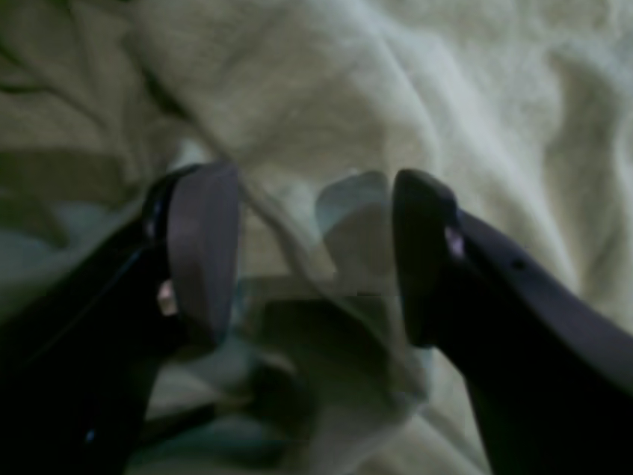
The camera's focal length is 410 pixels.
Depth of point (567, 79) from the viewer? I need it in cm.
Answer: ~14 cm
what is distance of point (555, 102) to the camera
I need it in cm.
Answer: ~14 cm
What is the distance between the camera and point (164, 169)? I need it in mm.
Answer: ~110 mm
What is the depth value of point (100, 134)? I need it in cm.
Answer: ~11 cm
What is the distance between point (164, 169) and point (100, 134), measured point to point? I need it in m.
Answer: ~0.02 m
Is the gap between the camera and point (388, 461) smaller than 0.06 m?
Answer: No
